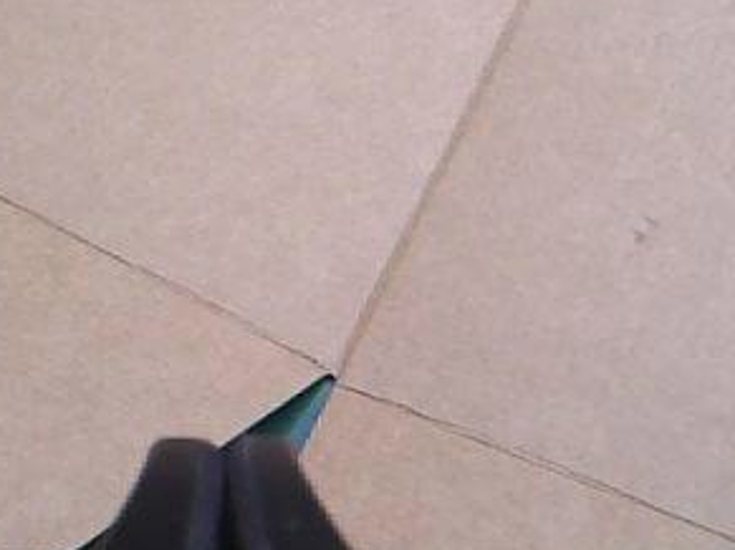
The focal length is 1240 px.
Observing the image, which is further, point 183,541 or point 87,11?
point 87,11

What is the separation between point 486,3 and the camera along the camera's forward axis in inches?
16.38

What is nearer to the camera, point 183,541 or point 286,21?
point 183,541

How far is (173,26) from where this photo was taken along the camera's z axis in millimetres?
369

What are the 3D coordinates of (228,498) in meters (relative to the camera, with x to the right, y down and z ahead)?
(-0.012, 0.019, 0.105)

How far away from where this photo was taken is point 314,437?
0.30 m

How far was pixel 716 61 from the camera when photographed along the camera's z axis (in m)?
0.41

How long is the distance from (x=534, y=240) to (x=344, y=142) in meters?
0.06

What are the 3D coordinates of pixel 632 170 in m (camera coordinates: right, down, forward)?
(0.076, -0.031, 0.373)

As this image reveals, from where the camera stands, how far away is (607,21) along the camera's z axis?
0.42 m

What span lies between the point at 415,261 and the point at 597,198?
5.9 centimetres

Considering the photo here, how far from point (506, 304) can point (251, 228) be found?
6.9 centimetres

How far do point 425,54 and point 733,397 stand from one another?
140mm

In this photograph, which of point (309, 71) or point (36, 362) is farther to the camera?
point (309, 71)

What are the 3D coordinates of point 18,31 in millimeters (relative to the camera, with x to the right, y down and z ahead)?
(-100, -70, 347)

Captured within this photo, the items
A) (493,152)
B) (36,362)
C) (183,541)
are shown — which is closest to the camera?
(183,541)

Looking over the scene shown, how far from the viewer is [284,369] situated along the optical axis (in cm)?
30.7

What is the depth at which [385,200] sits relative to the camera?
0.35 meters

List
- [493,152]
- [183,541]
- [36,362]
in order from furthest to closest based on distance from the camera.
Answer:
[493,152]
[36,362]
[183,541]

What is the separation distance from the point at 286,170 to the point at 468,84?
0.243 ft

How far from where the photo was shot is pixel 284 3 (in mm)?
391

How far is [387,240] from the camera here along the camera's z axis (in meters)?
0.34

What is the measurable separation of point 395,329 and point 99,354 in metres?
0.08
